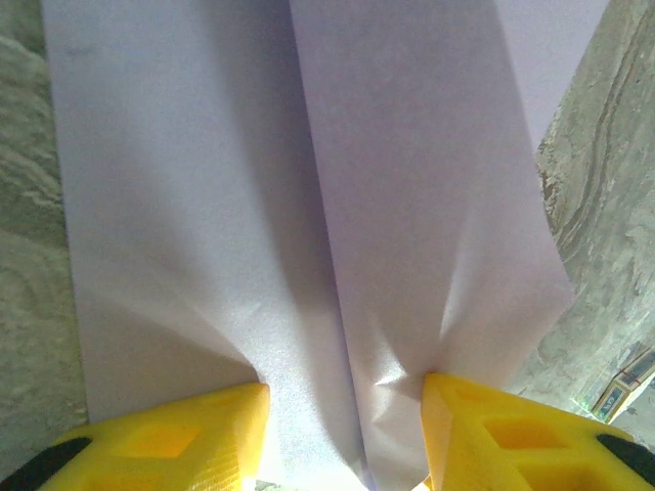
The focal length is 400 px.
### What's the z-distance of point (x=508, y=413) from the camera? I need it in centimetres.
7.0 cm

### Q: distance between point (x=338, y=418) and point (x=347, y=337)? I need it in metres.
0.035 m

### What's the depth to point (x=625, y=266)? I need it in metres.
0.218 m

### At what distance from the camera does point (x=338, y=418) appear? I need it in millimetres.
114 mm

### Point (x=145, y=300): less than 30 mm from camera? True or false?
false

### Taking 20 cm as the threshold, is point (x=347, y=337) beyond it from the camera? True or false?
false

